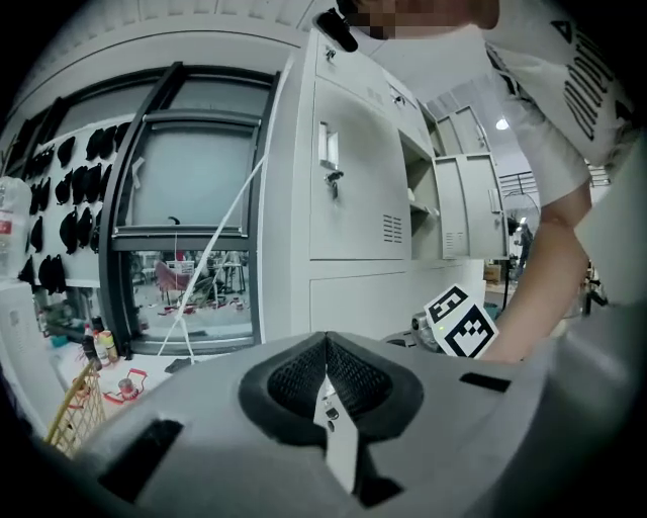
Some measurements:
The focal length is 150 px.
What's the distance to point (248, 232) from the camera position? Tell me briefly.
Depth: 80.9 centimeters.

How much farther into the scene does point (256, 334) lie than point (408, 183)? Tell me briefly.
25.5 centimeters behind.

How far is point (208, 312) from where the picture was taken? Tell me briefly.
It's 97.6 centimeters away.

